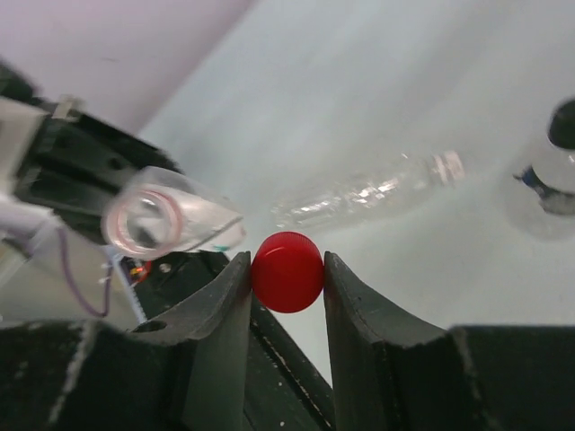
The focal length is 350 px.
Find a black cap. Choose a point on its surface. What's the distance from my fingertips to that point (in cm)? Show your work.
Where the fingertips would meet: pixel (288, 257), depth ≈ 14.9 cm
Black cap: pixel (561, 127), depth ≈ 21.2 cm
Ahead = object depth − fingertip depth = 21.2 − 14.9 = 6.3 cm
Right of the fingertips ≈ 16.7 cm
Down from the fingertips ≈ -7.2 cm
Straight-line distance = √(ahead² + right² + down²) = √(6.3² + 16.7² + (-7.2)²) = 19.2 cm
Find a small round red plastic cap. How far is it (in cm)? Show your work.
Pixel: (288, 264)
Edges: (287, 232), (287, 312)
Size in the image = 312 − 232 = 80 px
True size ≈ 3.2 cm
Distance = focal length × true size ÷ size in the image = 350 × 3.2 ÷ 80 = 14.0 cm
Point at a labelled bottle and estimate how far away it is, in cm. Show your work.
Pixel: (384, 190)
Edges: (276, 224), (462, 164)
Size in the image = √((462 − 276)² + (224 − 164)²) = 195 px
True size ≈ 23.7 cm
Distance = focal length × true size ÷ size in the image = 350 × 23.7 ÷ 195 = 42.5 cm
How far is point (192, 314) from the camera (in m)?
0.081
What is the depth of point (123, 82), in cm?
72.1
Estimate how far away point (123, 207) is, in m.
0.154
